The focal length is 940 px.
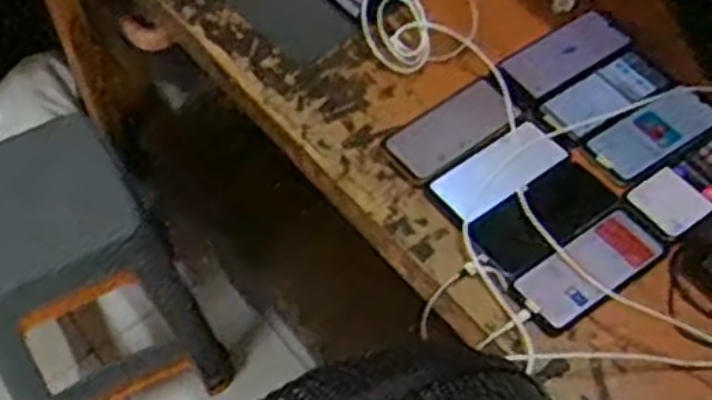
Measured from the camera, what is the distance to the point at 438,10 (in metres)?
1.309

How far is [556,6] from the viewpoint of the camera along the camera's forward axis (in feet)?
4.184

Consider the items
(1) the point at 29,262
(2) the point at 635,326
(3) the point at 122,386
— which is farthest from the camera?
(3) the point at 122,386

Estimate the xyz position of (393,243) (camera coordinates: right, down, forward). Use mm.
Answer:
(42, 49, 1064)

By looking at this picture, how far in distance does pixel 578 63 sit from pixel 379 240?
0.360 meters

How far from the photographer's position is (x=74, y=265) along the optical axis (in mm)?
1509

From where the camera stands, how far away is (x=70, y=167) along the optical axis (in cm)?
152.5

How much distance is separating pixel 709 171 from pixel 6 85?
157.9 cm

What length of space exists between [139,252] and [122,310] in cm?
44.5

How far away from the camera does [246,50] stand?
3.997 feet

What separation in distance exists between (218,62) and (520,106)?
1.309 ft

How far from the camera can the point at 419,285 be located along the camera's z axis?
1.067 meters

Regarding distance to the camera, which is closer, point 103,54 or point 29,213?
point 29,213

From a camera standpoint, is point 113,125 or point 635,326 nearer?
point 635,326

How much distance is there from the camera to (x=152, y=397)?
1.837 meters

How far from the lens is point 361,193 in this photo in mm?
1089

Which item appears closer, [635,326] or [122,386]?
[635,326]

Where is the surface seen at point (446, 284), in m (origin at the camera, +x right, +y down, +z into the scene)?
(0.096, 0.090, 0.996)

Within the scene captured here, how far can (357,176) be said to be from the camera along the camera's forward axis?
3.598 ft

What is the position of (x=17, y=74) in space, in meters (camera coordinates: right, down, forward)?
(-0.747, -0.277, 2.091)

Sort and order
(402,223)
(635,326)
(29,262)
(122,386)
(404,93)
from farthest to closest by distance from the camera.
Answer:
(122,386) > (29,262) > (404,93) > (402,223) > (635,326)

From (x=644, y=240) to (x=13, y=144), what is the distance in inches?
38.89

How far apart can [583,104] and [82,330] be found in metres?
1.206
